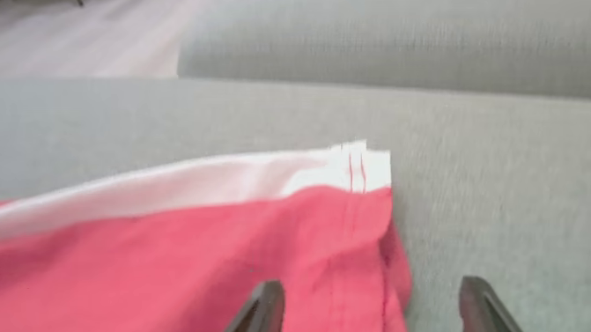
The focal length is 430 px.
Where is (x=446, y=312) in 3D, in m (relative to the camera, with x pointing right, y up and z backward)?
(0.052, -0.050, -0.138)

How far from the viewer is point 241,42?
1.684 feet

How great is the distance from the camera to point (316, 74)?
477mm

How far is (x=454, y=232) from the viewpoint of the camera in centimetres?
16.8

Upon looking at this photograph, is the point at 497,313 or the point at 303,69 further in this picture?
the point at 303,69

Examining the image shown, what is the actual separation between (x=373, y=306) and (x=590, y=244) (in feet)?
0.311

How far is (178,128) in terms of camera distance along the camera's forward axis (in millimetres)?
290

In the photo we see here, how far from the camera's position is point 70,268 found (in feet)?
0.588

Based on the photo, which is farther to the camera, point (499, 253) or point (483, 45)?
point (483, 45)

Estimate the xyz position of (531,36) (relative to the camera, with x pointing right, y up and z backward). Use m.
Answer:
(0.216, 0.120, -0.398)

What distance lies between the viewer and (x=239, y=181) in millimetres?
194

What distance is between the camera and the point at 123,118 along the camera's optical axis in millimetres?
317

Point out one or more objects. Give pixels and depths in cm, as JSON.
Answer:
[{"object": "leg hem", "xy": [365, 301], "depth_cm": 12.5}]

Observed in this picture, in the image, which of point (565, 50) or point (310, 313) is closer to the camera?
point (310, 313)

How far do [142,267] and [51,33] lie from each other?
190.5 cm

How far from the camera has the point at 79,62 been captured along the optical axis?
153.4cm

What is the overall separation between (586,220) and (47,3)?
7.764 ft

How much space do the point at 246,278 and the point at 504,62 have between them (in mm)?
356
